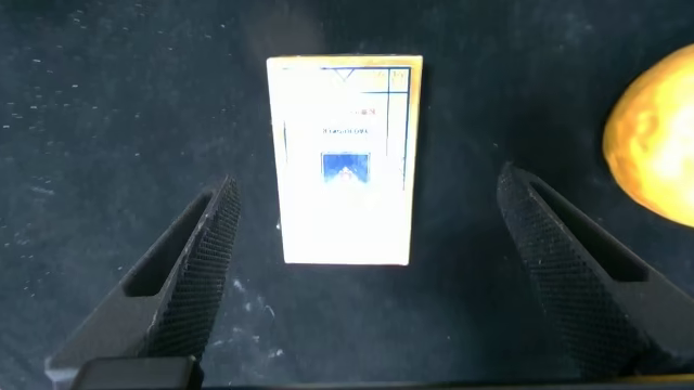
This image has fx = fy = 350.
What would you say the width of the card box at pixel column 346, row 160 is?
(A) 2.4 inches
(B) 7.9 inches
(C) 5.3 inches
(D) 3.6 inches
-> (A) 2.4 inches
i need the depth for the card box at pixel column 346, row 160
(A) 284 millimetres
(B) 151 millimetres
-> (B) 151 millimetres
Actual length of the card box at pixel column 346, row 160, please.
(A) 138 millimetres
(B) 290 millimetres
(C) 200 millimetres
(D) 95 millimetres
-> (D) 95 millimetres
